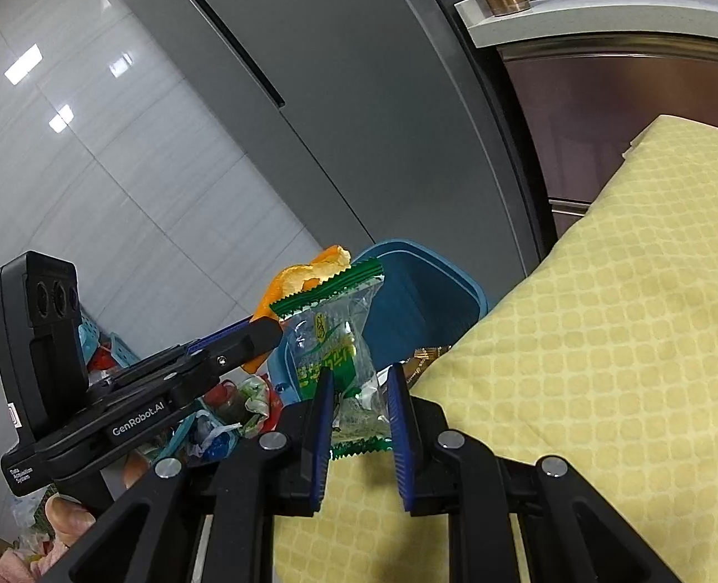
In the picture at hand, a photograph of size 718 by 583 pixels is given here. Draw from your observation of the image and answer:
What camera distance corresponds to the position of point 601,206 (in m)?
0.172

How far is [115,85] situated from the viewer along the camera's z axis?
0.784 m

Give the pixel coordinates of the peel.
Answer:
[295, 287]

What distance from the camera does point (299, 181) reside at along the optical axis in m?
1.037

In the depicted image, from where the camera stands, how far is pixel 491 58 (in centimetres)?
44.9

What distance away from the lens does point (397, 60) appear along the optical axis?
1.483ft

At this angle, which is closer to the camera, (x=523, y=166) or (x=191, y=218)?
(x=523, y=166)

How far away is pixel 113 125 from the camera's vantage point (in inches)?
32.73

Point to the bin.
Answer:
(428, 309)

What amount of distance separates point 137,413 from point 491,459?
12.8 cm

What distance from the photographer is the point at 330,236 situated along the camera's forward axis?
1242mm

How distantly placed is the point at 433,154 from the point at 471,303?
41.6 cm

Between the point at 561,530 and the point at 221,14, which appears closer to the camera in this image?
the point at 561,530

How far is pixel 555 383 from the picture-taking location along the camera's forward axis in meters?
0.133

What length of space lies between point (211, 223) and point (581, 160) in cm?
113.6

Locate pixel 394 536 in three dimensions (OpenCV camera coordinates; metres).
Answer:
(0.016, 0.110, 0.125)

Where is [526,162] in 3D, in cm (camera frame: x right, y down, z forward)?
(32.8, -25.3, 57.7)

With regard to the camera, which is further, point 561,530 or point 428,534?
point 428,534

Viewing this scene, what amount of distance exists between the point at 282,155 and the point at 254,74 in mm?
295
